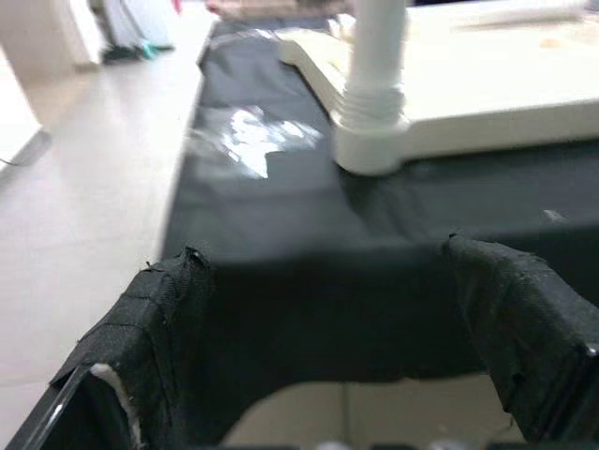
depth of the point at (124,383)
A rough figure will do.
about 6 cm
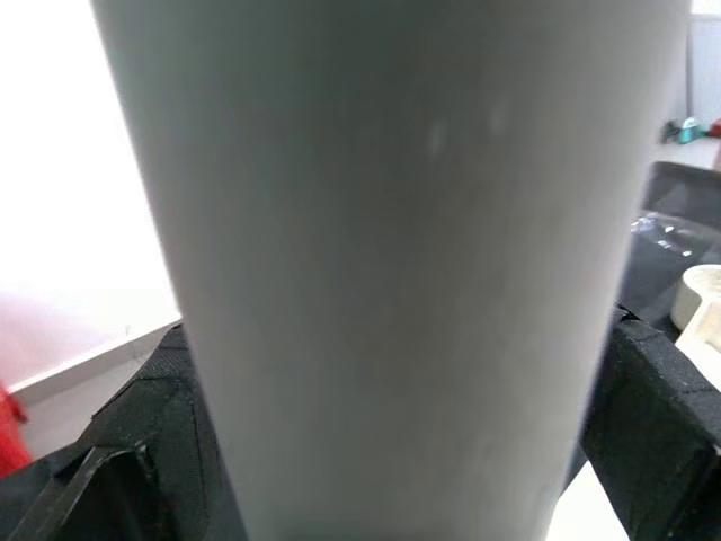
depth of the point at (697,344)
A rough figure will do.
about 29 cm
